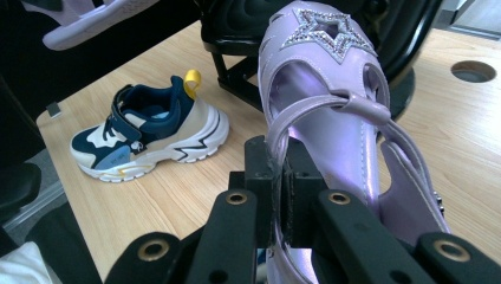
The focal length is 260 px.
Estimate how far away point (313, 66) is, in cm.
10.5
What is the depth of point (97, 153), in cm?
33.3
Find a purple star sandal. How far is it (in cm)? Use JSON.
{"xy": [327, 101], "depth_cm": 9.0}
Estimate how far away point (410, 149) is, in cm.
10.5
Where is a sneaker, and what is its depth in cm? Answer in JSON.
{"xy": [162, 126], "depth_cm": 30.0}
